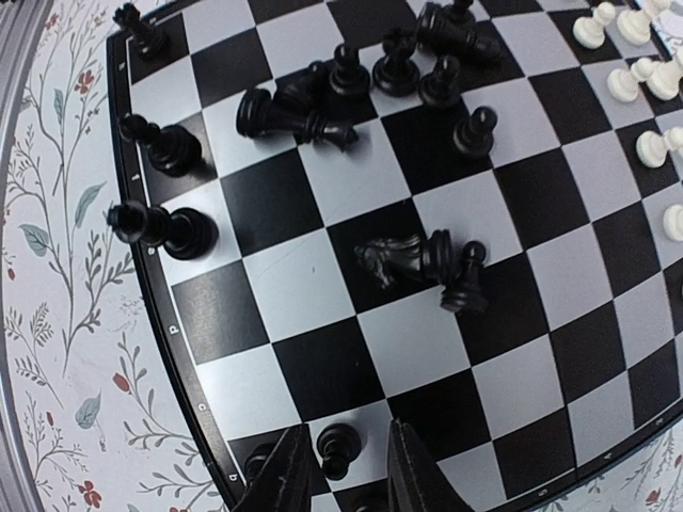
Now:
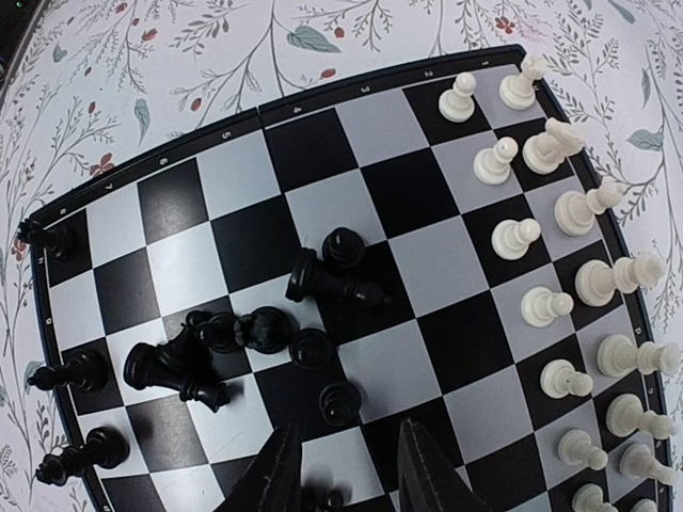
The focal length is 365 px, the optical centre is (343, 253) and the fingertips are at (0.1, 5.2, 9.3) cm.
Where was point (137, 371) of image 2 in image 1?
[253, 113]
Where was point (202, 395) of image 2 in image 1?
[329, 132]
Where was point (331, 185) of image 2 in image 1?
out of view
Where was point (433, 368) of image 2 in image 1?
[549, 120]
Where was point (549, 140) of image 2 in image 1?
out of view
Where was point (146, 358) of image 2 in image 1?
[264, 99]
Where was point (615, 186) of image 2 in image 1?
out of view
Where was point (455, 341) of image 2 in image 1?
[562, 101]
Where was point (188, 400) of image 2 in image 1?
[310, 142]
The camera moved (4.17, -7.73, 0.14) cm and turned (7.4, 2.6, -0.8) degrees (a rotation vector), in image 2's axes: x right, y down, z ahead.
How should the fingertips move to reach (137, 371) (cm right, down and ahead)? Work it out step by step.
In image 1: (253, 113)
Lens distortion: too large to triangulate
Estimated depth ≈ 11.4 cm
Right of the camera ≈ -7.5 cm
Down from the camera ≈ 4.3 cm
Offset = (right, down, depth) − fingertips = (-7.5, 4.3, 11.4) − (0.1, 5.2, 9.3) = (-7.6, -0.9, 2.1) cm
Between the fingers? no
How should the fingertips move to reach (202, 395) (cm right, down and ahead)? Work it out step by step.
In image 1: (329, 132)
Lens distortion: too large to triangulate
Estimated depth ≈ 11.8 cm
Right of the camera ≈ -5.1 cm
Down from the camera ≈ 5.1 cm
Offset = (right, down, depth) − fingertips = (-5.1, 5.1, 11.8) − (0.1, 5.2, 9.3) = (-5.2, -0.1, 2.5) cm
Between the fingers? no
